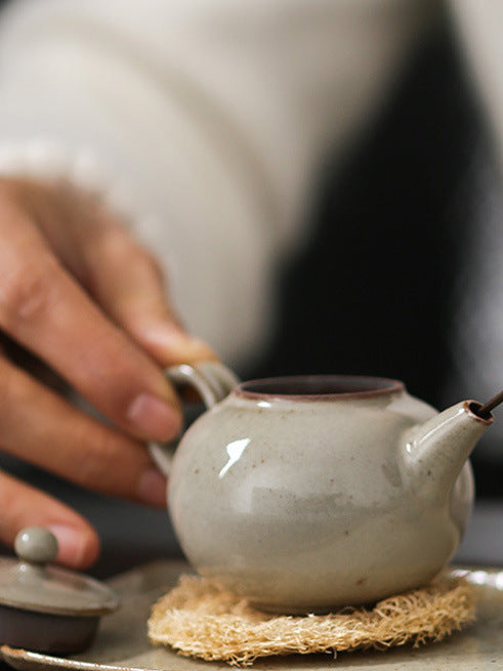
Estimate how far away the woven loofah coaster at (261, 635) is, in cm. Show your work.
Endpoints: (147, 621), (473, 619)
Physical size ≈ 8.5 cm
Size in pixels = √((473 - 147)² + (621 - 619)²) = 326 px
Focal length ≈ 2820 px
Distance from the camera = focal length × physical size / size in pixels = 2820 × 8.5 / 326 = 73.5 cm
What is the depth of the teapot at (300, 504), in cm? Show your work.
Endpoints: (151, 447), (474, 445)
Physical size ≈ 8.4 cm
Size in pixels = √((474 - 151)² + (447 - 445)²) = 323 px
Distance from the camera = focal length × physical size / size in pixels = 2820 × 8.4 / 323 = 73.3 cm
